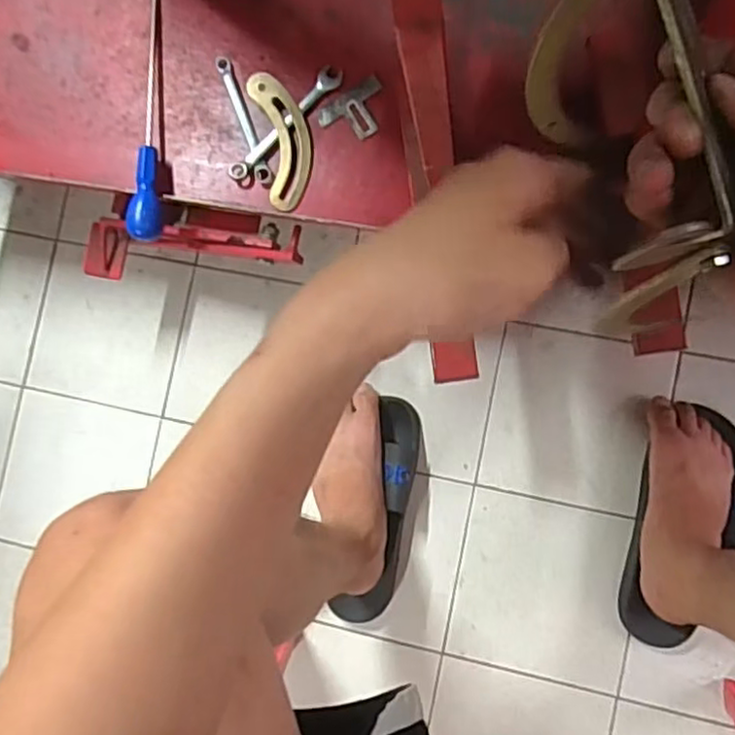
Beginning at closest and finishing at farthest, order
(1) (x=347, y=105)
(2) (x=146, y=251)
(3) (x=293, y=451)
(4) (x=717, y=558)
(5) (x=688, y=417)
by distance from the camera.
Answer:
(3) (x=293, y=451), (4) (x=717, y=558), (1) (x=347, y=105), (5) (x=688, y=417), (2) (x=146, y=251)

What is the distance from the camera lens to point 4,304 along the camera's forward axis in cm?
87.8

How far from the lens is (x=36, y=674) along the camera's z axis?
0.24 meters

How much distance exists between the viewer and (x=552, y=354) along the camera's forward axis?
0.79 m

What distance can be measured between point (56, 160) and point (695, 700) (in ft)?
2.94

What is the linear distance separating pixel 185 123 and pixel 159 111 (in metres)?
0.03

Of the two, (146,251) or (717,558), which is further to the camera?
(146,251)

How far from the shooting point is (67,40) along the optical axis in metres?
0.69

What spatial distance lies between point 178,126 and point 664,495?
61.9 centimetres

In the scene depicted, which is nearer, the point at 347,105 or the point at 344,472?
the point at 347,105

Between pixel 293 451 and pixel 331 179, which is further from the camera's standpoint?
pixel 331 179

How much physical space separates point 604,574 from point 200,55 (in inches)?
27.76

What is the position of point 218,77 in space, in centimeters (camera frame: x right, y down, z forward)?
(-14.7, -28.7, 66.7)

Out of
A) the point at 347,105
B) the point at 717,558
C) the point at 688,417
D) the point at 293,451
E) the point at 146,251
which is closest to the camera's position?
the point at 293,451

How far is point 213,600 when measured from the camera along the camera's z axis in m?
0.25

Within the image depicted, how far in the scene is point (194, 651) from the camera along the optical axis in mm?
247

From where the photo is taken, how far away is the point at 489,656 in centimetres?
78.3

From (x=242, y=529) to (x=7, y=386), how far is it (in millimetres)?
759

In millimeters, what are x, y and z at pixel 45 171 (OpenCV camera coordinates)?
(-331, -201, 694)

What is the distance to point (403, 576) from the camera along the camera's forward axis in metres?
0.80

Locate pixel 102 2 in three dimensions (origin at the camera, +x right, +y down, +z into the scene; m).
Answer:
(-0.269, -0.371, 0.686)

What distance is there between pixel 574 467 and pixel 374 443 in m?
0.23

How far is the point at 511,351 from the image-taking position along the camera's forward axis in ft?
2.61
